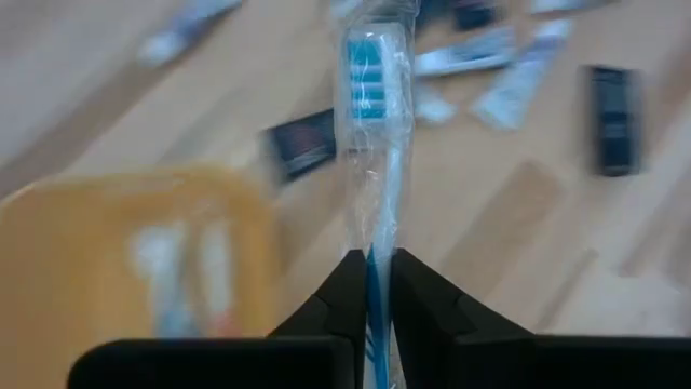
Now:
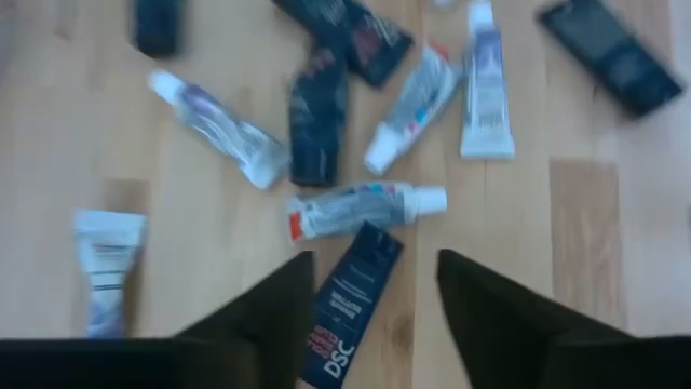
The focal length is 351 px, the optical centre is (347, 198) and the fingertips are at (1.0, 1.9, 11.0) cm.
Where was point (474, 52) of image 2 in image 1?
[531, 49]
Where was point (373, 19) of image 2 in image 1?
out of view
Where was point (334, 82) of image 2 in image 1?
out of view
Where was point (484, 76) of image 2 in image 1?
[525, 66]
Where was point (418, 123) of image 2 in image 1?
[460, 62]
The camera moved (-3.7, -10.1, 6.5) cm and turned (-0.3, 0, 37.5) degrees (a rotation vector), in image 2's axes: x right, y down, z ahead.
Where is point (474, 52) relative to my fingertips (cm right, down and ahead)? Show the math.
In image 1: (531, 49)
Lens distortion: small
With the camera's turn undone = (531, 49) rotated by (0.3, 0, -37.5) degrees = (402, -35)
Parallax in y = -35 - 52 = -87 px
Pixels from centre = -35 - 198 = -233 px
Depth = (focal length * move down - pixels from centre * move ahead) / parallax = (351 * (-10.1) - (-233) * 6.5) / (-87) = (-3545.1 - (-1514.5)) / (-87) = -2030.6 / (-87) = 23.3 cm
Right of the camera = (x - centre x) * depth / focal length = (474 - 347) * 23.3 / 351 = 8.4 cm
Down from the camera = (y - centre y) * depth / focal length = (52 - 198) * 23.3 / 351 = -9.7 cm
Offset = (right, down, depth) - fingertips = (8.4, -9.7, 23.3) - (1.0, 1.9, 11.0) = (7.4, -11.6, 12.3) cm
Would closing now pinch that exact spot? no
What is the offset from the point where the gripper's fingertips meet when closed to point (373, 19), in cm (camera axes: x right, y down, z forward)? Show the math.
In image 1: out of view, so can't triangulate
Depth by eye: about 24.0 cm
Right of the camera = (x - centre x) * depth / focal length = (373 - 347) * 24.0 / 351 = 1.8 cm
Down from the camera = (y - centre y) * depth / focal length = (19 - 198) * 24.0 / 351 = -12.2 cm
Offset = (right, down, depth) - fingertips = (1.8, -12.2, 24.0) - (1.0, 1.9, 11.0) = (0.8, -14.1, 13.0) cm
Would closing now pinch that exact spot? no
